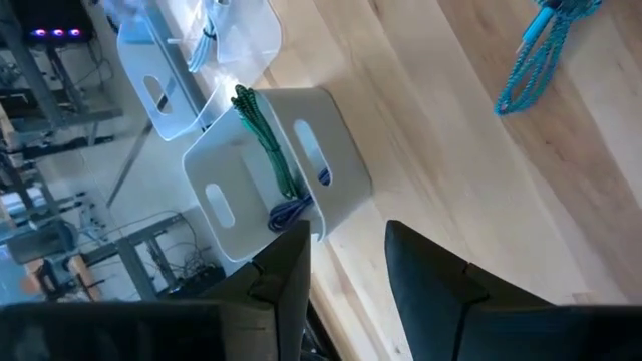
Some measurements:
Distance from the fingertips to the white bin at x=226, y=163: 33 centimetres.
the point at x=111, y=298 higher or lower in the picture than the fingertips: Lower.
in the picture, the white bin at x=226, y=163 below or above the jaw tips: Above.
